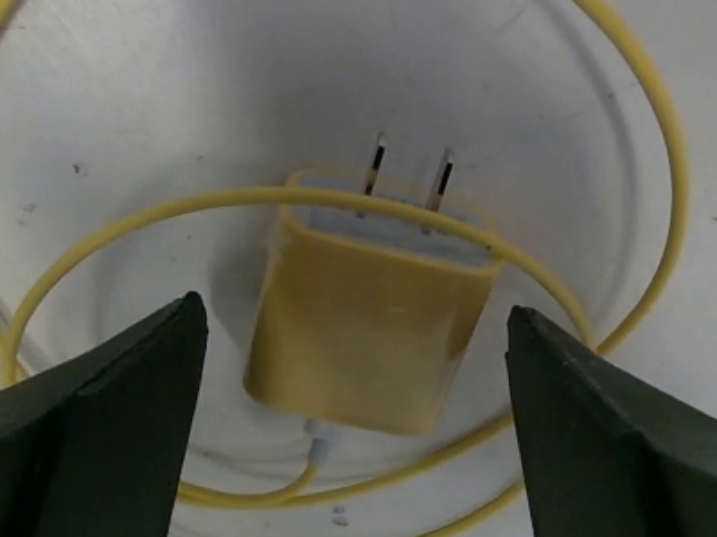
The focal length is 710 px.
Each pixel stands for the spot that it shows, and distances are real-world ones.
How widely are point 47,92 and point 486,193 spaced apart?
0.292 ft

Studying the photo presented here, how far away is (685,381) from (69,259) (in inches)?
5.80

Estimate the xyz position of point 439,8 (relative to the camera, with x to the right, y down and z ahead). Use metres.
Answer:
(0.015, -0.047, 0.124)

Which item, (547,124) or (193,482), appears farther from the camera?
(193,482)

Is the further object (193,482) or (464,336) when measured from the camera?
(193,482)

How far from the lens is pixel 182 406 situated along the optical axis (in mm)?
136

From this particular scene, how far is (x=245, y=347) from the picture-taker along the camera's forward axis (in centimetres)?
16.9

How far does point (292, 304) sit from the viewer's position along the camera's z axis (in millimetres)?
130

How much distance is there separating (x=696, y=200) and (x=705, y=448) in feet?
0.267

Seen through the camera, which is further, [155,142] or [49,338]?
[49,338]

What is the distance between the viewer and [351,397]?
14.1 centimetres

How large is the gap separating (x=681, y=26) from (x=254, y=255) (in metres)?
0.097

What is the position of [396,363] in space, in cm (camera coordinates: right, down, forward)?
(0.7, 1.8, 13.7)

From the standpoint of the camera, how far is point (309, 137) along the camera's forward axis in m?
0.139

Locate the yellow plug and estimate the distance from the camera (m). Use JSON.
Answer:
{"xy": [372, 316], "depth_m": 0.130}

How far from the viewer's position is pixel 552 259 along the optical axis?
15.2 cm

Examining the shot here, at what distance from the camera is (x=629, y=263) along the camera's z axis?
152 millimetres

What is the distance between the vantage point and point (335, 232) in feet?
0.403
